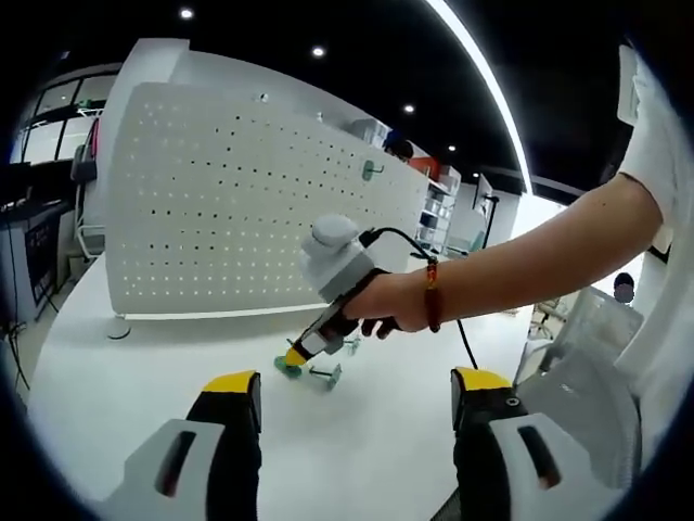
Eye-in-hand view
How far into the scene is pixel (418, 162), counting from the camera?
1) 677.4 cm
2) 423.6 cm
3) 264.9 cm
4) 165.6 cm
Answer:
2) 423.6 cm
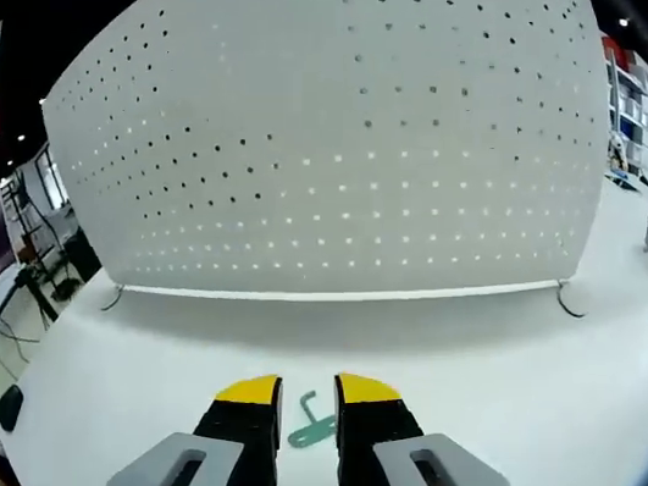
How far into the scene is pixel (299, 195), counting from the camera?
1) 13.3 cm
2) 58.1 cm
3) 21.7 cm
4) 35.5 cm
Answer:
3) 21.7 cm
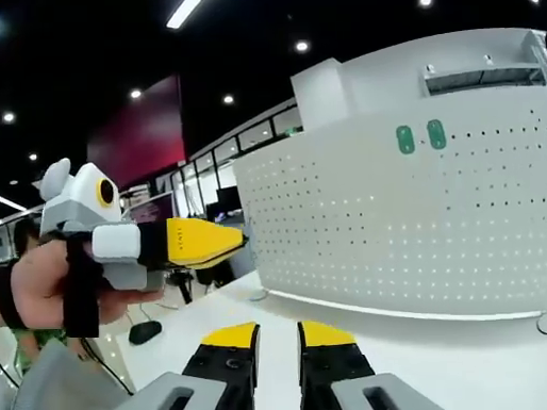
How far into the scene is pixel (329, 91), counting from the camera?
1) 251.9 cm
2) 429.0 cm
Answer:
1) 251.9 cm
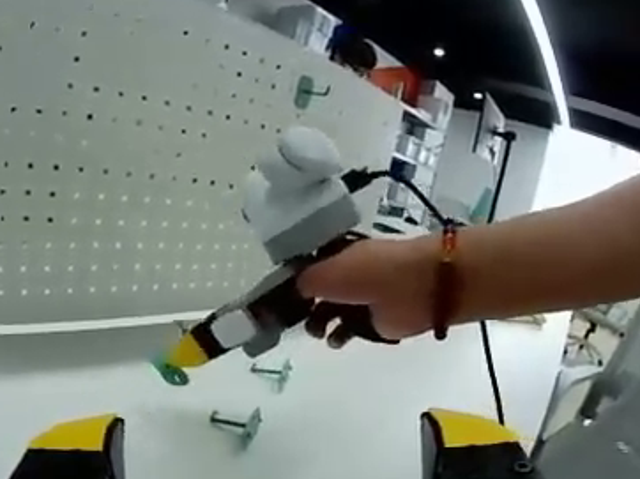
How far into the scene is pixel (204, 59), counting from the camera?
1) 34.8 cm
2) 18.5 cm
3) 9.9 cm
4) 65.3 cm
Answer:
1) 34.8 cm
